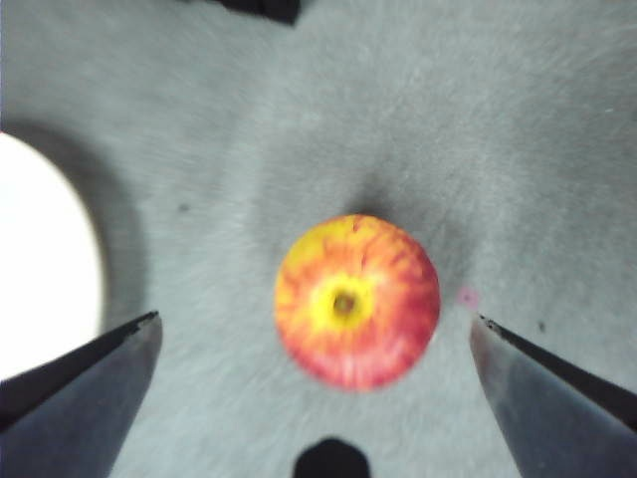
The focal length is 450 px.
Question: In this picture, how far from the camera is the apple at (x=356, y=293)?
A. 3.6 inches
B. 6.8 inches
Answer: B.

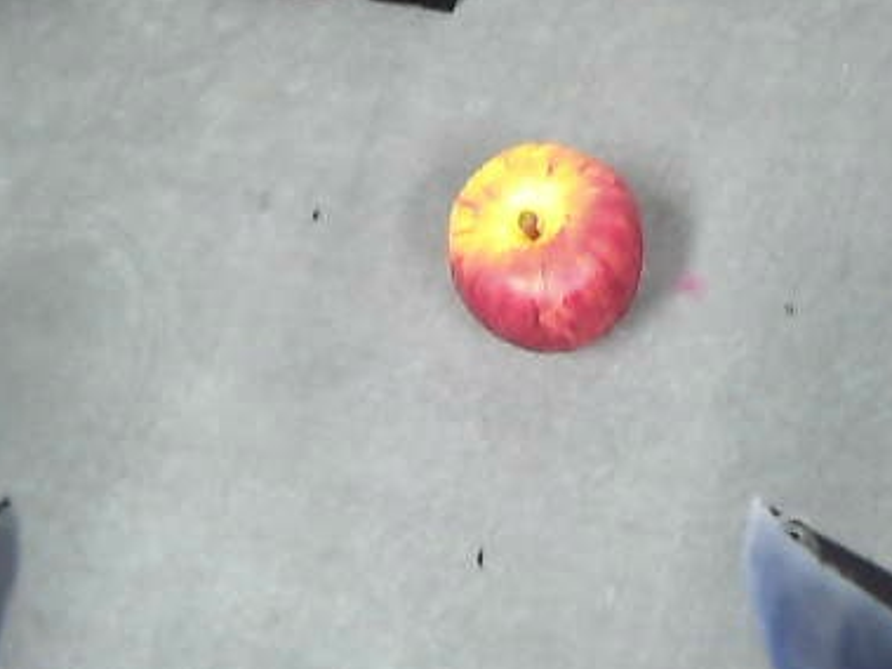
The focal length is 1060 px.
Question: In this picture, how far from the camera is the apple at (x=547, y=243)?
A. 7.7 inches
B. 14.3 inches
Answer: B.

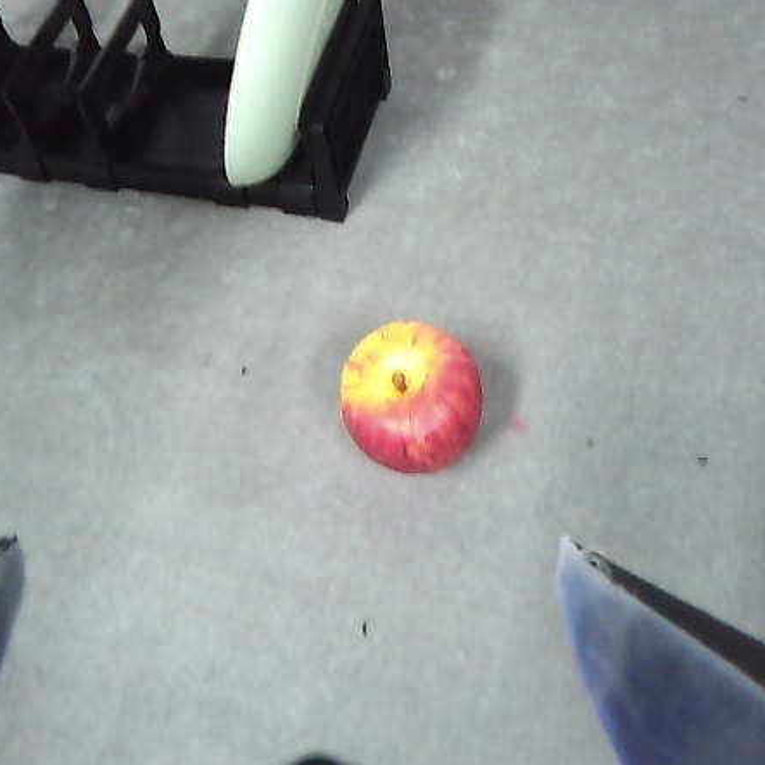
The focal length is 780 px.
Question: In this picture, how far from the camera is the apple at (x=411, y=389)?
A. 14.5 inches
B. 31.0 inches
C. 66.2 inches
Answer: A.

